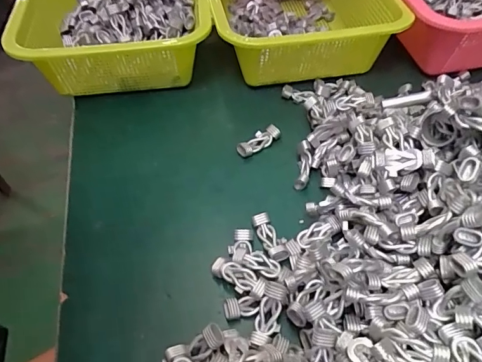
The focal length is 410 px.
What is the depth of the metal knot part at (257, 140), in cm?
39.0
